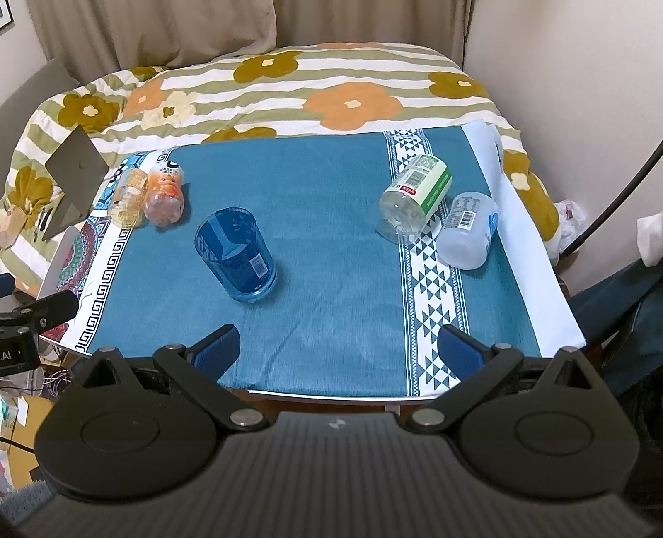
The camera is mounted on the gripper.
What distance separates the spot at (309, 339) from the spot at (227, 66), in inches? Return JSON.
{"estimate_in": 47.5}

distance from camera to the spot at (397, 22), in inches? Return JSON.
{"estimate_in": 44.3}

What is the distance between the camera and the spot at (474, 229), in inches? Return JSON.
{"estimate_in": 11.7}

